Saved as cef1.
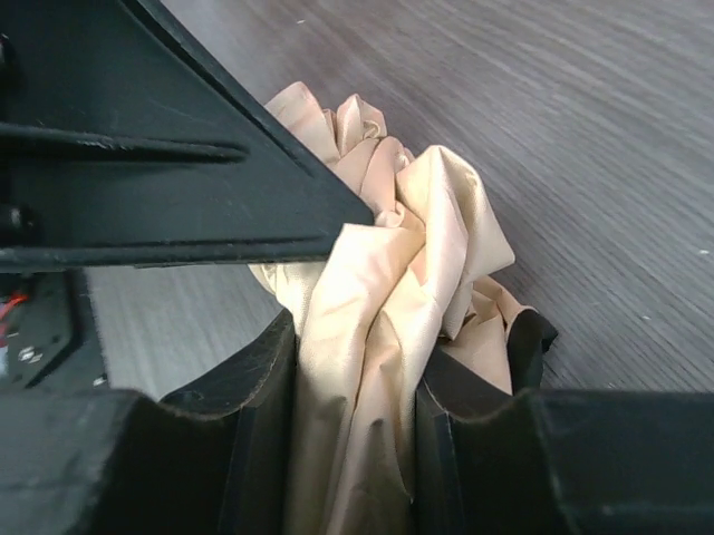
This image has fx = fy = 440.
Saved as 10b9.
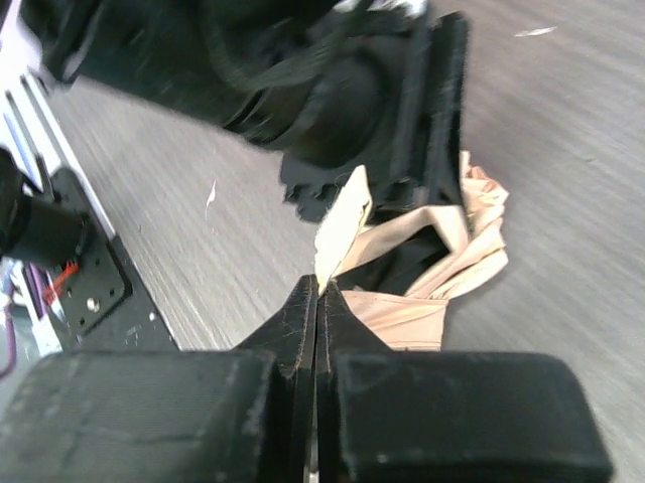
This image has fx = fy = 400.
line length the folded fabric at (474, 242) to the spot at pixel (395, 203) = 10 centimeters
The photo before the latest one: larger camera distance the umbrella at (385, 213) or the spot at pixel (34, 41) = the umbrella at (385, 213)
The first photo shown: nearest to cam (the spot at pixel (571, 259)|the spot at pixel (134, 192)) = the spot at pixel (134, 192)
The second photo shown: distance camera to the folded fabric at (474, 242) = 23 centimeters
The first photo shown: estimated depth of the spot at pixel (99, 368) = 26 centimeters
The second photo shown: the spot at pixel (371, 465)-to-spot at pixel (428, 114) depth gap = 14 centimeters
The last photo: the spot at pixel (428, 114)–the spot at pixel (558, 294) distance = 15 centimeters
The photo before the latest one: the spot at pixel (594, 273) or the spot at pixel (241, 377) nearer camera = the spot at pixel (241, 377)
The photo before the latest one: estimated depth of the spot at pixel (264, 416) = 8 centimeters
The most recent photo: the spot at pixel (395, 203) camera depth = 16 centimeters
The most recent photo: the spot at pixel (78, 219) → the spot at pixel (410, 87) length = 36 centimeters
